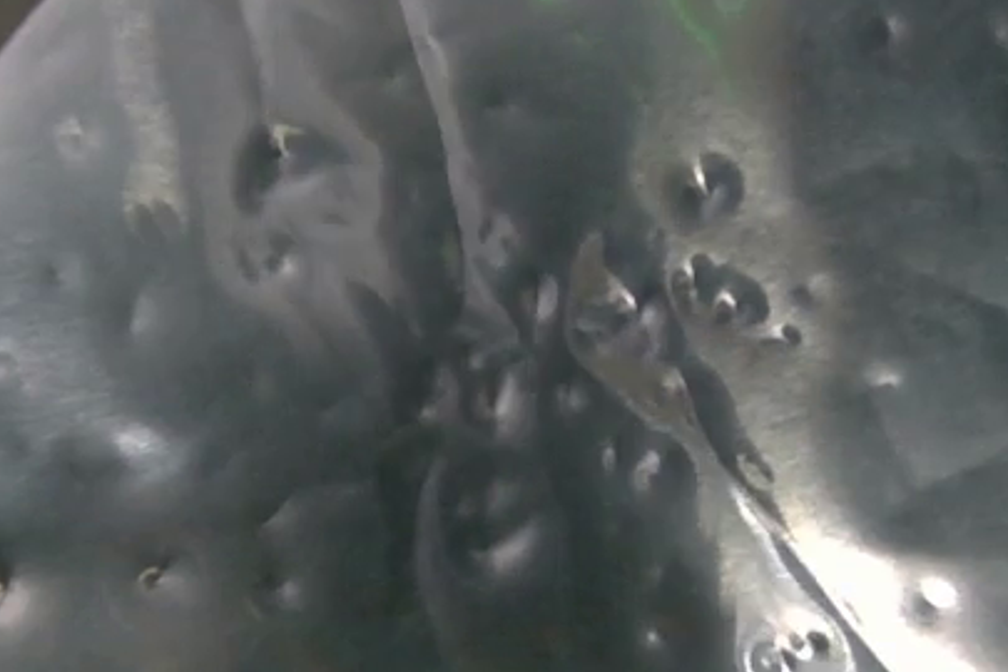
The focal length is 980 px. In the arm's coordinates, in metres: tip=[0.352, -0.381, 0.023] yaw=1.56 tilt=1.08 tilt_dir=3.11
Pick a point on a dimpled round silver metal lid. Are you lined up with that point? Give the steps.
Dimpled round silver metal lid: at (561, 444)
Spot straight below the gripper: (516, 509)
Gap right in the image ≈ 0.000 m
Gap up in the image ≈ -0.005 m, ignoring height (the point only appears above the landing spot because of the viewpoint)
Image right, in the arm's axes = (cos(yaw), sin(yaw)) = (cos(1.56), sin(1.56)) = (0.011, 1.000)
Image up, in the arm's axes = (-sin(yaw), cos(yaw)) = (-1.000, 0.011)
Move = gap right * image right + gap up * image up = 0.000 * (0.011, 1.000) + (-0.005) * (-1.000, 0.011) = (0.005, 0.000) m
Goal = tip + move = (0.352, -0.381) + (0.005, 0.000) = (0.357, -0.381) m
Distance to move = sqrt(0.005^2 + 0.000^2) = 0.005 m
Lined up (within 0.02 m)? 0.005 < 0.02, so yes
